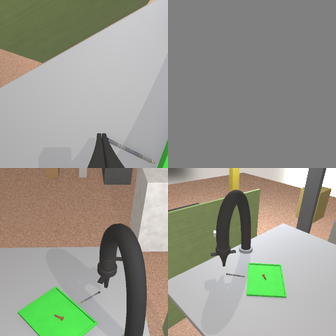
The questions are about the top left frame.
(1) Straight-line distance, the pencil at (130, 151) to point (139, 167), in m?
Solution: around 0.043 meters
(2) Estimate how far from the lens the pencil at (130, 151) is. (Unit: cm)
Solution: around 17.4 centimeters
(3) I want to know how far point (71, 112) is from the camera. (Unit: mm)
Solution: around 189 millimeters
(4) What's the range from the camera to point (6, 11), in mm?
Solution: around 386 millimeters
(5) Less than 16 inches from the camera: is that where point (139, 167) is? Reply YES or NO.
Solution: YES
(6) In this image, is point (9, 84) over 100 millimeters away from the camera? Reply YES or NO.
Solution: YES
